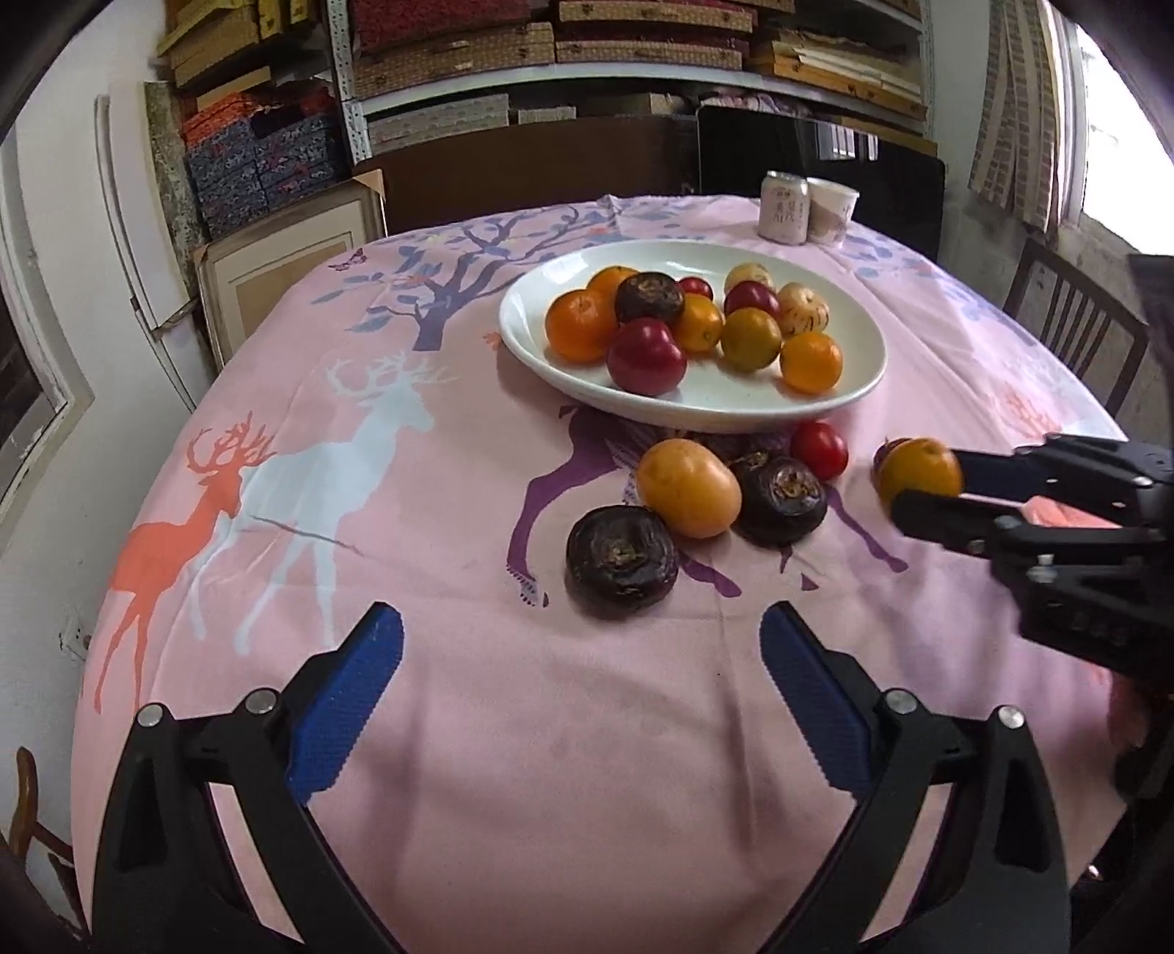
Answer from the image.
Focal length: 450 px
- How much jaw opening does the dark fruit require? Tell me briefly.
- 4.1 centimeters or so.
